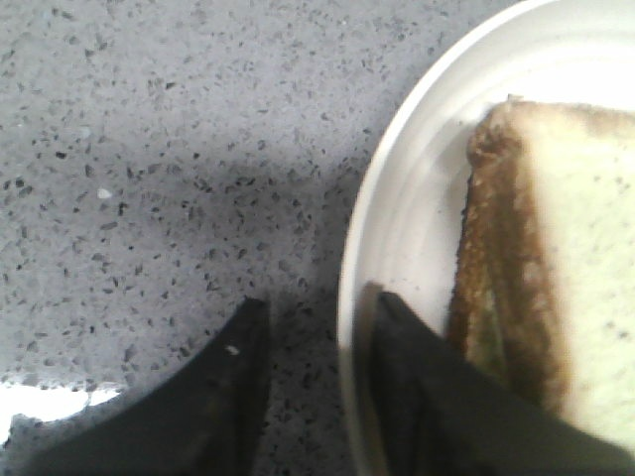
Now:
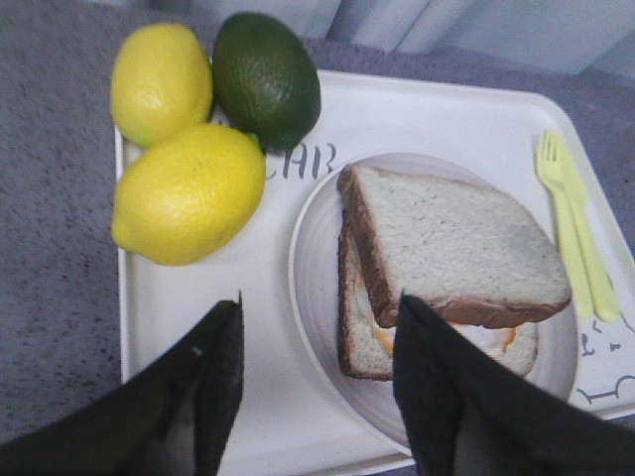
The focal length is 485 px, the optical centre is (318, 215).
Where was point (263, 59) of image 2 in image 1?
out of view
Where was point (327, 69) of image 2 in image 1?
out of view
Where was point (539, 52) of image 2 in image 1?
out of view
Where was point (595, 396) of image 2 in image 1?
out of view
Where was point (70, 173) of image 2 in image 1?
out of view
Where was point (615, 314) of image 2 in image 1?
out of view
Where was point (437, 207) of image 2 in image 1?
out of view
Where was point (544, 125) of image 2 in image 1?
out of view
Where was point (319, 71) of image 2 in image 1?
out of view
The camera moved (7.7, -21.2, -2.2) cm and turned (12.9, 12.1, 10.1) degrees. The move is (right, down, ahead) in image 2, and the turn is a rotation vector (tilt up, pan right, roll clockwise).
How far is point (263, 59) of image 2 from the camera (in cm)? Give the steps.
Same point in image 1: out of view, so can't triangulate
Depth by eye ≈ 27.8 cm
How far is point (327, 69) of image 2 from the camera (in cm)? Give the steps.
Same point in image 1: out of view, so can't triangulate
Depth by eye ≈ 37.7 cm
